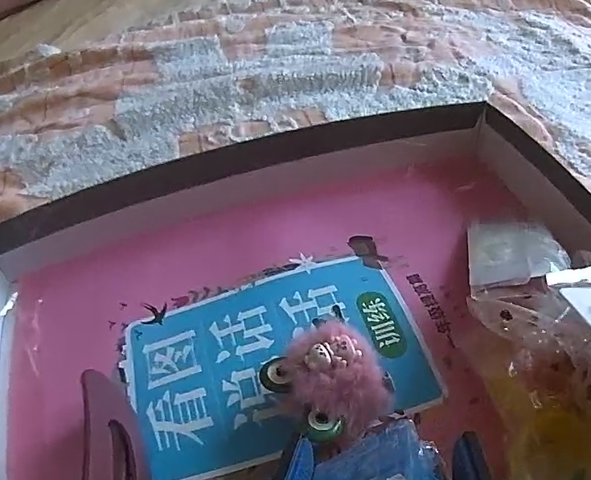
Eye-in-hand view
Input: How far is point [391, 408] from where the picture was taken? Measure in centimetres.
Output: Roughly 17.4 cm.
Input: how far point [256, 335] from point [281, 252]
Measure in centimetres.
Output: Roughly 5.2 cm.
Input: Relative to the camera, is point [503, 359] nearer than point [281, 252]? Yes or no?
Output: Yes.
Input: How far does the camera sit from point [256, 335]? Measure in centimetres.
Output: Roughly 20.3 cm.
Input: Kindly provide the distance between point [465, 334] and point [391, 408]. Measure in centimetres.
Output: Roughly 4.6 cm.
